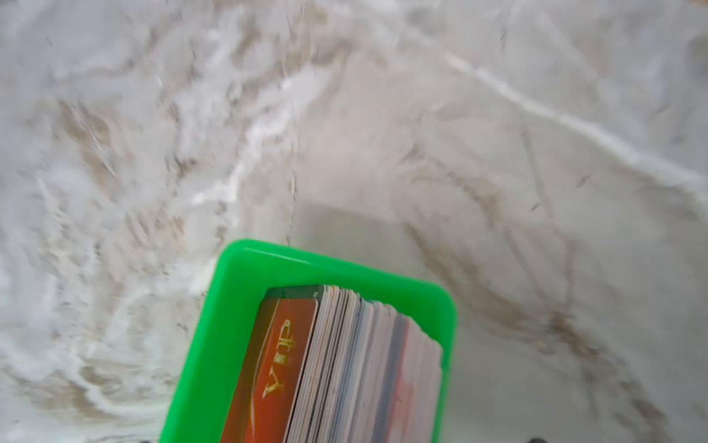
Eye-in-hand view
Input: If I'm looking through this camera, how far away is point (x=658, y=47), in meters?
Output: 0.224
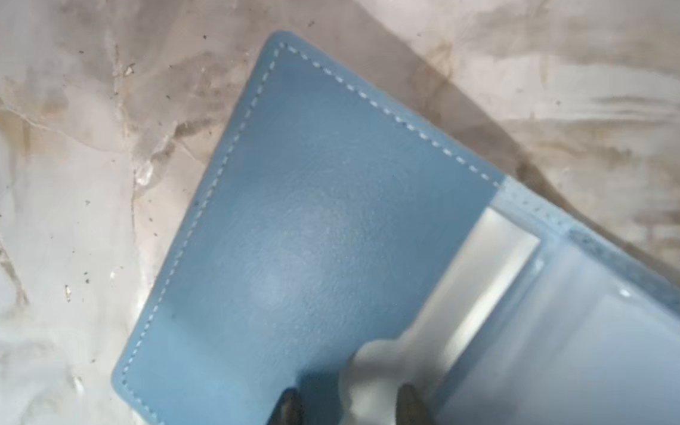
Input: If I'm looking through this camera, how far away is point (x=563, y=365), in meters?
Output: 0.083
